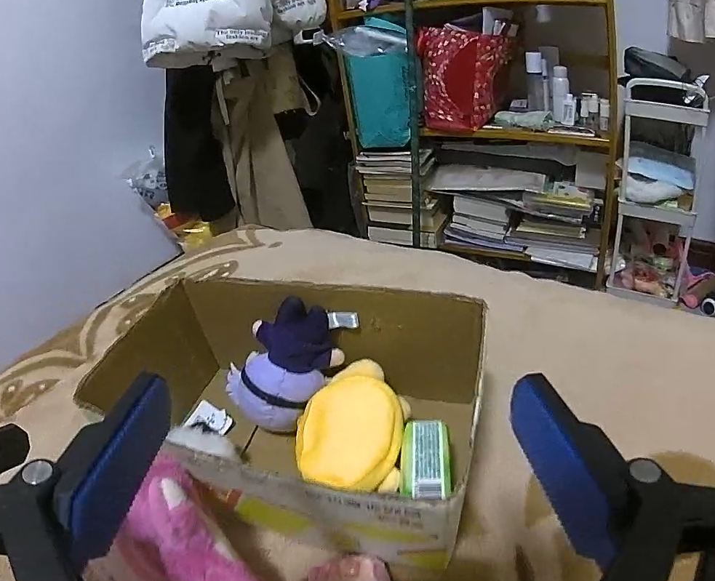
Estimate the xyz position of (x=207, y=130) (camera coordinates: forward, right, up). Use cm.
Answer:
(110.1, -40.1, 42.4)

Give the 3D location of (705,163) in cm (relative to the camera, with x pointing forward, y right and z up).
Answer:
(93.8, 97.7, 32.7)

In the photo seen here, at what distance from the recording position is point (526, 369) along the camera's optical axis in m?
0.376

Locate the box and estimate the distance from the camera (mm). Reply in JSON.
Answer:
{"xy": [344, 513], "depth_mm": 208}

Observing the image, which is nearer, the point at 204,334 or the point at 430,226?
the point at 204,334

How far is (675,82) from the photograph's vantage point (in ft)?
2.207

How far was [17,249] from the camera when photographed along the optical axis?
39.49 inches

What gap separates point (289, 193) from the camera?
1252mm

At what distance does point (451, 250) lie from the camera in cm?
121.0

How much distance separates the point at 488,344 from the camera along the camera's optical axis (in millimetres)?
414

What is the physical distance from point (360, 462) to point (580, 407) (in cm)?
19.2

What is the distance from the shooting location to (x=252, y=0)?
801 millimetres

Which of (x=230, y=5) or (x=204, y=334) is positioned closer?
(x=204, y=334)

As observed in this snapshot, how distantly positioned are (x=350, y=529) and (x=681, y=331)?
1.232 feet

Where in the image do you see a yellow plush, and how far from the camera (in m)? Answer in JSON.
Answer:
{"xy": [351, 441], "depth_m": 0.276}

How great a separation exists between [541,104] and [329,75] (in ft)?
2.094

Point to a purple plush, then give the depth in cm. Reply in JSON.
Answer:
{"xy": [278, 382], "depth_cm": 31.5}

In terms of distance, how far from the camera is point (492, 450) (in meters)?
0.314

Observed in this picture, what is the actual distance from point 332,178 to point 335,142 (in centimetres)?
10.7

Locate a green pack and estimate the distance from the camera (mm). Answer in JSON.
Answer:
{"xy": [428, 459], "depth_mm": 254}

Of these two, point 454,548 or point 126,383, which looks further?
point 126,383
